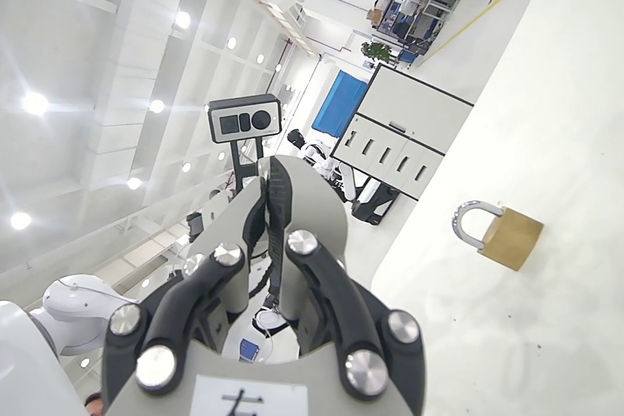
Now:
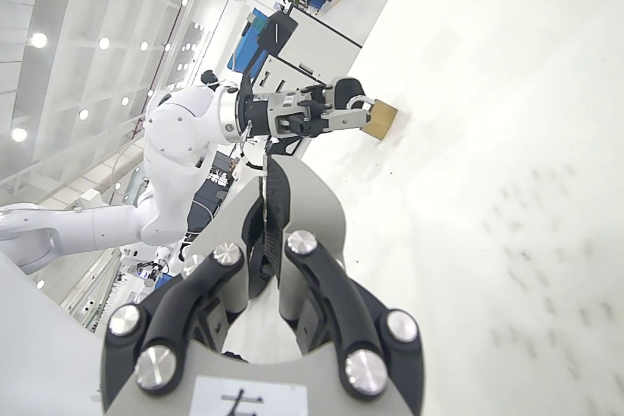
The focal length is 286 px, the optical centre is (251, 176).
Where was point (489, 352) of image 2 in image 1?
out of view
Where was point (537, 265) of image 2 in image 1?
out of view
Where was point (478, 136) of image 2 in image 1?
out of view
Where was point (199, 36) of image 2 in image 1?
[290, 96]
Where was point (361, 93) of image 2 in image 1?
moved
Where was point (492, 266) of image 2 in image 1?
out of view
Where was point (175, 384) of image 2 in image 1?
on the gripper
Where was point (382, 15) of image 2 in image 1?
[497, 74]
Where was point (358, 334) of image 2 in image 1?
on the gripper
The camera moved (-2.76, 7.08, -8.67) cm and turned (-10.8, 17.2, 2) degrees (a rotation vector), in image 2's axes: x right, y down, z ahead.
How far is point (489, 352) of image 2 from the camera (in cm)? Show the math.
Match in image 1: out of view, so can't triangulate
Depth: about 15.0 cm
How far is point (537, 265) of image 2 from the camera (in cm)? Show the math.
Match in image 1: out of view, so can't triangulate
Depth: about 14.7 cm
